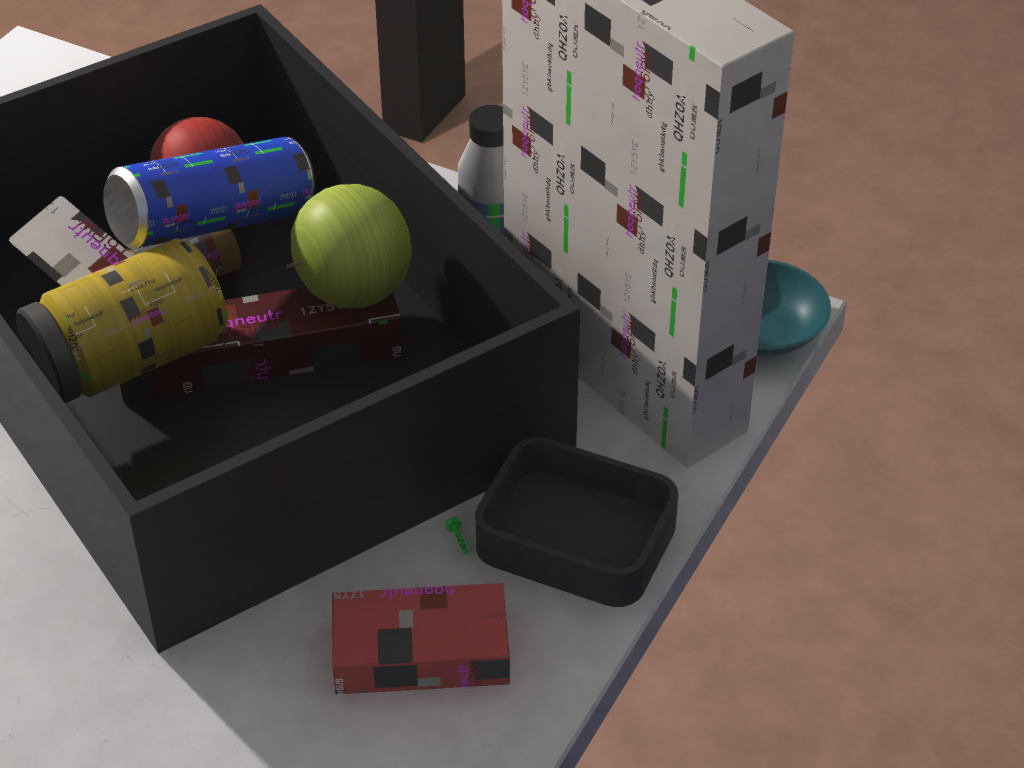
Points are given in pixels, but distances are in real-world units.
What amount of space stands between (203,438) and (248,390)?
0.167 ft

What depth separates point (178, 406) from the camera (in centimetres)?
127.6

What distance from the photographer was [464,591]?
1131 mm

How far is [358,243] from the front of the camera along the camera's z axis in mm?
1234

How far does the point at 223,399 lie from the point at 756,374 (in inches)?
14.01

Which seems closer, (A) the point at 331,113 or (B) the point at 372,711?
(B) the point at 372,711

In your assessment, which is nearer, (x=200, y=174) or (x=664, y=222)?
(x=664, y=222)

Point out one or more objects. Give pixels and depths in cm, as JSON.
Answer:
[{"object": "tray", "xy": [576, 521], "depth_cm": 120.2}, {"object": "can", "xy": [207, 191], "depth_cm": 124.4}]

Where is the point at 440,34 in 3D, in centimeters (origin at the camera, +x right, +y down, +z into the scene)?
(-10.6, -51.7, 286.4)

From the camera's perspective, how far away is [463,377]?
114.4 centimetres

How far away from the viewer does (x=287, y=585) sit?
1.165 m

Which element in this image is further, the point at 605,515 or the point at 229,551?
the point at 605,515

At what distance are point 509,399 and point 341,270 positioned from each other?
0.480 ft

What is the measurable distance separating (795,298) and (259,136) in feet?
1.409

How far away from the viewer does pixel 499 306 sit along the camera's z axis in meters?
1.248

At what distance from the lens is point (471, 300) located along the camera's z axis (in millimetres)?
1281

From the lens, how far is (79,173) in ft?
4.574

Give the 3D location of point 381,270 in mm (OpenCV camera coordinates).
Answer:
(-84, -73, 1245)
